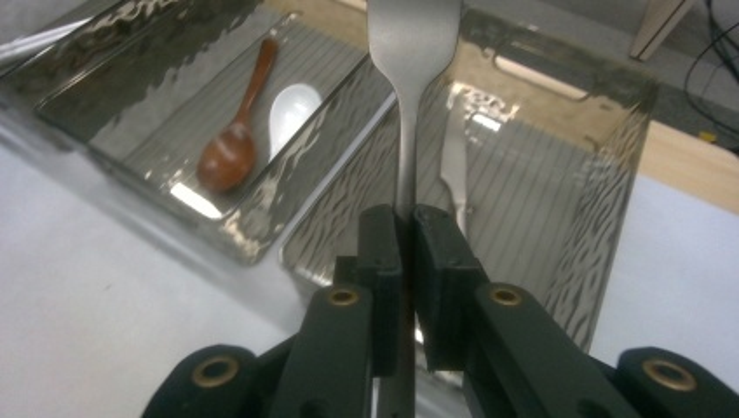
The knife at (452, 171) is at a depth of 31.1 centimeters.
The spot at pixel (86, 51) appears at a camera distance of 27.9 centimeters.
The spot at pixel (488, 241) is more remote from the camera than the spot at pixel (175, 335) by 4.1 centimeters.
The depth of the spot at pixel (638, 331) is 26.3 centimeters.
Relative to the camera, the spot at pixel (147, 100) sits at a depth of 30.1 centimeters.
Of the spot at pixel (79, 242) and the spot at pixel (555, 159), the shallower in depth is the spot at pixel (79, 242).
